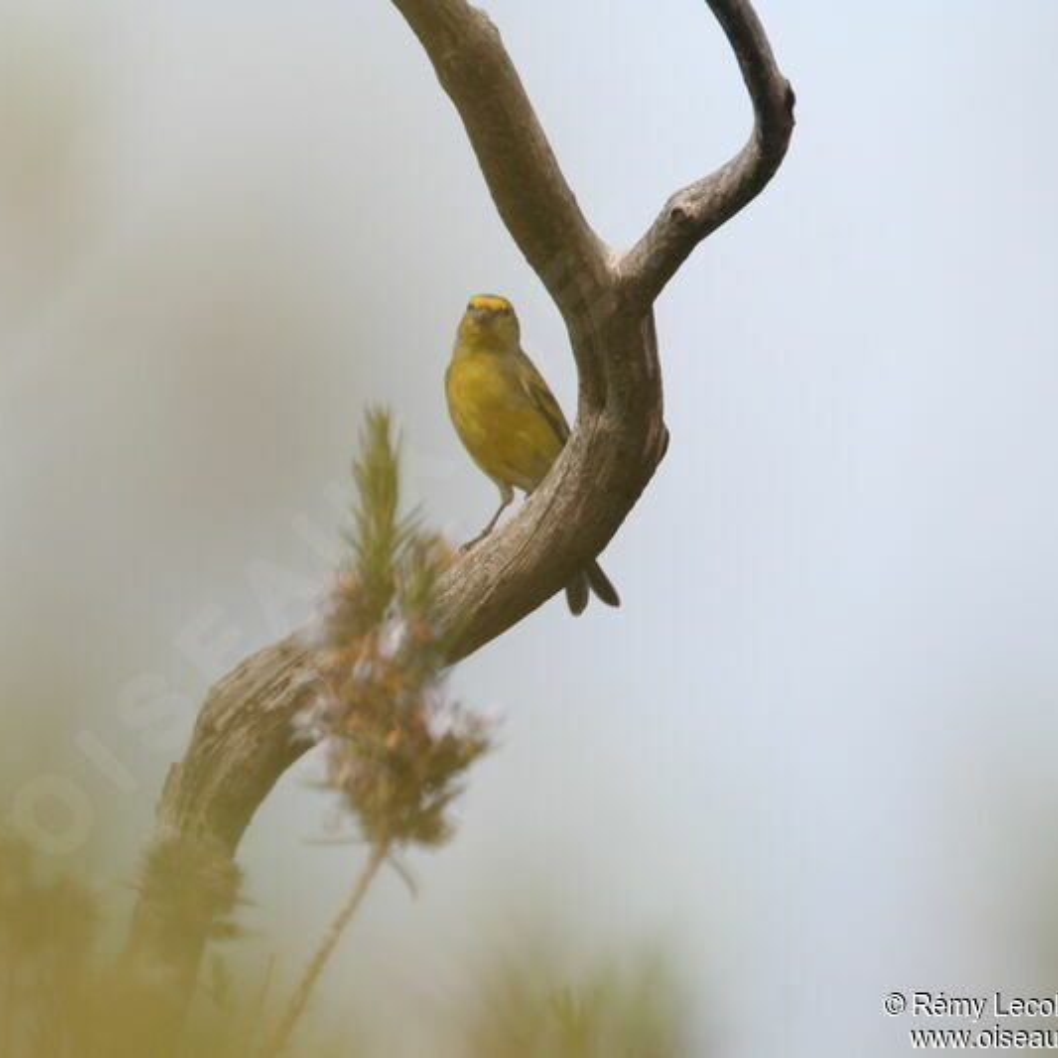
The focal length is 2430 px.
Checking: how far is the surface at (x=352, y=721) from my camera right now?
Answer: 35.8cm
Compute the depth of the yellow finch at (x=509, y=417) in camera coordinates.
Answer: 79.3cm
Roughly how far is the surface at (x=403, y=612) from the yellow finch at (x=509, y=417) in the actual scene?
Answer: 44.0cm
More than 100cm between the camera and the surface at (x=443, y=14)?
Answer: no
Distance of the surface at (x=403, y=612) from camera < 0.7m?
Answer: yes
